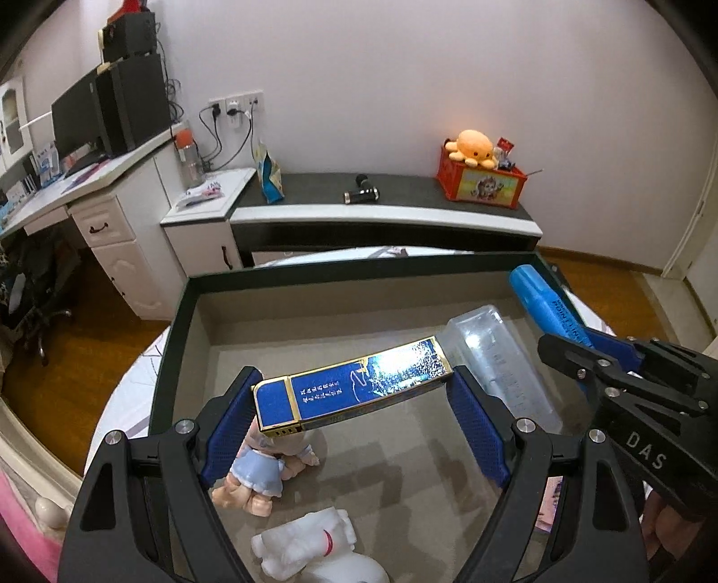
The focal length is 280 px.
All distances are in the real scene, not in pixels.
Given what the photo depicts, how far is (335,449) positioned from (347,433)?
0.50 inches

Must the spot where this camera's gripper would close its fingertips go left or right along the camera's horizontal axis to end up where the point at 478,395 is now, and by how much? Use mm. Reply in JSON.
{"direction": "right", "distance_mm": 44}

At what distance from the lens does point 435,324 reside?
0.211 meters

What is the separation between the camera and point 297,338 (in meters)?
0.202

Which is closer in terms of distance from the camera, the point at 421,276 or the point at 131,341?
the point at 421,276

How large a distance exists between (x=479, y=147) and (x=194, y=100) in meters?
1.157

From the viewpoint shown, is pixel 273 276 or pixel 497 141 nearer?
pixel 273 276

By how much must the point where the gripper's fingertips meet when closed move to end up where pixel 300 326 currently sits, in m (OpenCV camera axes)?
(-0.040, -0.011, 0.077)

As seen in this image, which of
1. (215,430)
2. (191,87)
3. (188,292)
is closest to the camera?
(215,430)

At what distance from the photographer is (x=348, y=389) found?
0.309 ft

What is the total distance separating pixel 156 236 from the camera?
825 mm

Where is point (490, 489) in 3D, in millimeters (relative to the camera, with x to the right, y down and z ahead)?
(87, 122, 126)

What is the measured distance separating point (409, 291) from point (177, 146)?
3.763ft

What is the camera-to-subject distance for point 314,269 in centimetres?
18.2

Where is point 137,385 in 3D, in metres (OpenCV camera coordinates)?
(-0.177, 0.074, 0.167)

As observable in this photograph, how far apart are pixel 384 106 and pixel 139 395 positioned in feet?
3.724

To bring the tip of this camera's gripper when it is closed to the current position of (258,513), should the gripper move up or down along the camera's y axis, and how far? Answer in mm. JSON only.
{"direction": "down", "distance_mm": 78}

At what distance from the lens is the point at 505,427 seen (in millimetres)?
67

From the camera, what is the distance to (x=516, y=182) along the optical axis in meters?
0.880

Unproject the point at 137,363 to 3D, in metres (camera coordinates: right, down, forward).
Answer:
(-0.188, 0.060, 0.182)

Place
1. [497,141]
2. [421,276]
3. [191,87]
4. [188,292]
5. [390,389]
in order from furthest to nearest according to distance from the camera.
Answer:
[497,141], [191,87], [421,276], [188,292], [390,389]

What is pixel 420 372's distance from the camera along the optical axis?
0.100 metres

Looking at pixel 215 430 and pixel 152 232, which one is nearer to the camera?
pixel 215 430

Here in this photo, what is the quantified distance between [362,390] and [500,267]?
6.55 inches

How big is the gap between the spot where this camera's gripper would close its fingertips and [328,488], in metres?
0.079

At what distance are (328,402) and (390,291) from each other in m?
0.125

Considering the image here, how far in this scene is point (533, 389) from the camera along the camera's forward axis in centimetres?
11.2
